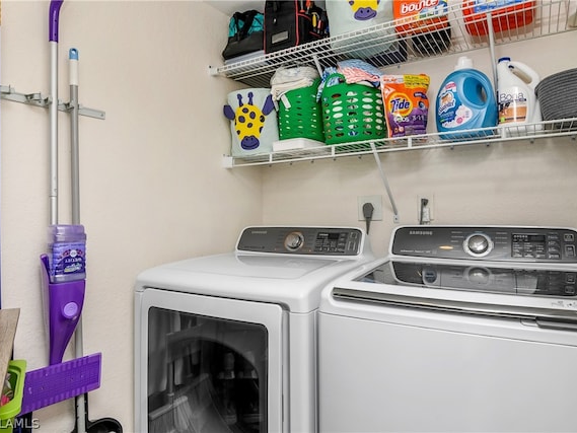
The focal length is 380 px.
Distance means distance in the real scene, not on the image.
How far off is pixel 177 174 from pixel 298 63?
31.5 inches

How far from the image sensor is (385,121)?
1621 millimetres

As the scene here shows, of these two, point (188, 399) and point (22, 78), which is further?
point (188, 399)

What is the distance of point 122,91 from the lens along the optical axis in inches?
60.4

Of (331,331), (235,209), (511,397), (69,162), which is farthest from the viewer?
(235,209)

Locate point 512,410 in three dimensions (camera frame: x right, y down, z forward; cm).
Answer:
(53, 45, 88)

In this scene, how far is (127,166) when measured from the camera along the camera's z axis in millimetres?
1547

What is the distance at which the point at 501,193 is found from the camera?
1.64 m

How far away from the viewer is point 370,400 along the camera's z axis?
41.1 inches

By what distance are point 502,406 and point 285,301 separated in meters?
0.60

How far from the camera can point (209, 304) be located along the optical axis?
128 cm

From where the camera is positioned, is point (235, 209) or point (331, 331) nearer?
point (331, 331)

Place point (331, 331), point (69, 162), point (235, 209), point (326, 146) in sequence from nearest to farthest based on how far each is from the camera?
point (331, 331) < point (69, 162) < point (326, 146) < point (235, 209)

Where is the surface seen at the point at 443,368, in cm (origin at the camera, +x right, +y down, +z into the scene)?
(39, 38, 96)

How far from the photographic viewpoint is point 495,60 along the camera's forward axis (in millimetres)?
1518

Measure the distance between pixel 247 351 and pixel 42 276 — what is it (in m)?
0.73

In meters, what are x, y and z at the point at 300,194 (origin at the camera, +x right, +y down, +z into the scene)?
(0.07, -0.13, 2.16)

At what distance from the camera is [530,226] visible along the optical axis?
4.80 feet

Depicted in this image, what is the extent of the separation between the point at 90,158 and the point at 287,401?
1.10 m

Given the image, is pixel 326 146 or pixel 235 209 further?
pixel 235 209

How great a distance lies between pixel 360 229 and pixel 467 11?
0.94 m

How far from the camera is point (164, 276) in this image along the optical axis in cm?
143

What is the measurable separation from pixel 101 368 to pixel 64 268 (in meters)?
0.48
